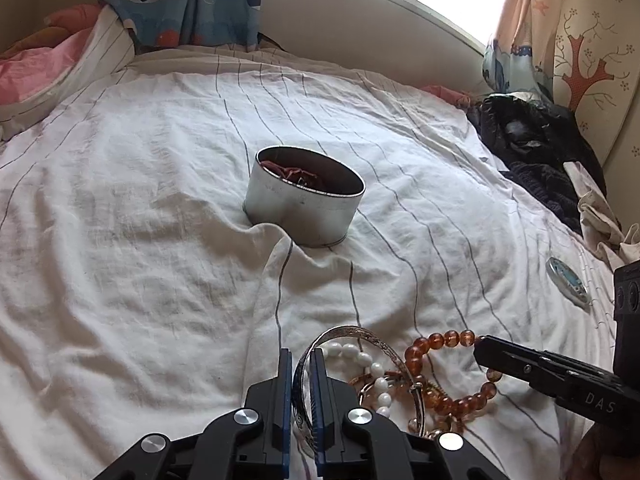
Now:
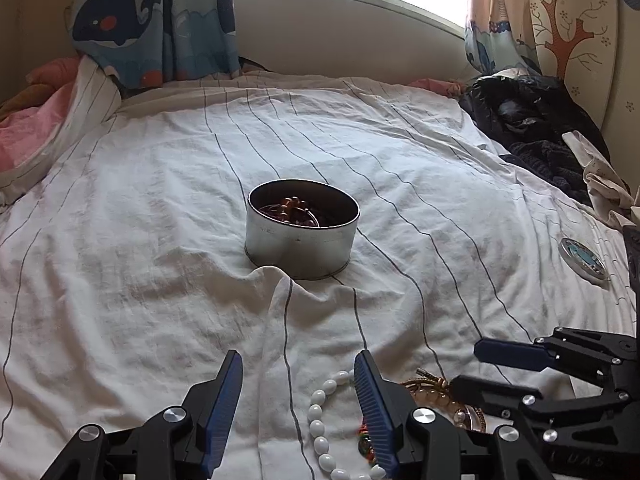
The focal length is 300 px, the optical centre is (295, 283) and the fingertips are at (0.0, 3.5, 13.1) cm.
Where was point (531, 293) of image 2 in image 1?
[517, 299]
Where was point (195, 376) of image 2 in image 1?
[180, 324]
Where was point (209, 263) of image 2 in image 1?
[209, 211]
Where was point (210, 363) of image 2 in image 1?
[198, 313]
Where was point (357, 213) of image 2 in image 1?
[362, 188]
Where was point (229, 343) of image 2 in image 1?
[220, 294]
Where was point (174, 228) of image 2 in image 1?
[176, 174]
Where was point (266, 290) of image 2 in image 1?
[264, 247]
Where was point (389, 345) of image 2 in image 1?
[382, 321]
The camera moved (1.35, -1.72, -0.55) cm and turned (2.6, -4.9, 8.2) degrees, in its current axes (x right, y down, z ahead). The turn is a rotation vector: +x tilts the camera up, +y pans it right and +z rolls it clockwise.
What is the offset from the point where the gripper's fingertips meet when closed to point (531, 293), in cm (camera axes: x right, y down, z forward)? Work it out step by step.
In image 1: (517, 299)
Lens distortion: too large to triangulate
Depth by eye ≈ 23.8 cm
Right of the camera ≈ 24.3 cm
Down from the camera ≈ 1.0 cm
From the fingertips = (right, down, depth) - fingertips = (24.3, 1.0, 23.8) - (0.0, 3.5, 13.1) = (24.3, -2.5, 10.7) cm
Between the fingers? no
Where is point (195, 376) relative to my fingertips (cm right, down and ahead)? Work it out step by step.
In image 1: (180, 324)
Lens distortion: too large to triangulate
Depth by eye ≈ 16.0 cm
Right of the camera ≈ -5.7 cm
Down from the camera ≈ 5.3 cm
From the fingertips = (right, down, depth) - fingertips = (-5.7, 5.3, 16.0) - (0.0, 3.5, 13.1) = (-5.7, 1.8, 2.9) cm
Between the fingers? no
